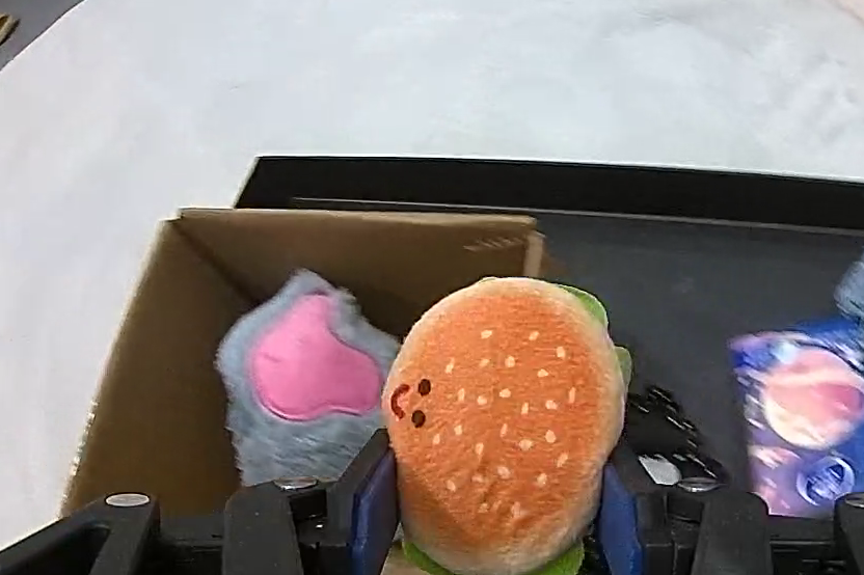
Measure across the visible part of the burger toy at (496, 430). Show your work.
Physical span: about 3.8 cm
Edges: (383, 408), (609, 452)
Apparent span = sqrt((609 - 383)^2 + (452 - 408)^2) = 230 px
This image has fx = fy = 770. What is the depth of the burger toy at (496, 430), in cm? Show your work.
Distance = focal length * physical span / apparent span = 770 * 3.8 / 230 = 12.7 cm
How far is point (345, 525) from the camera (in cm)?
9.7
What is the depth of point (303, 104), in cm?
46.0
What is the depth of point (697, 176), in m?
0.312
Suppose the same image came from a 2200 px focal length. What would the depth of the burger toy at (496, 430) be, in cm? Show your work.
Distance = focal length * physical span / apparent span = 2200 * 3.8 / 230 = 36.3 cm
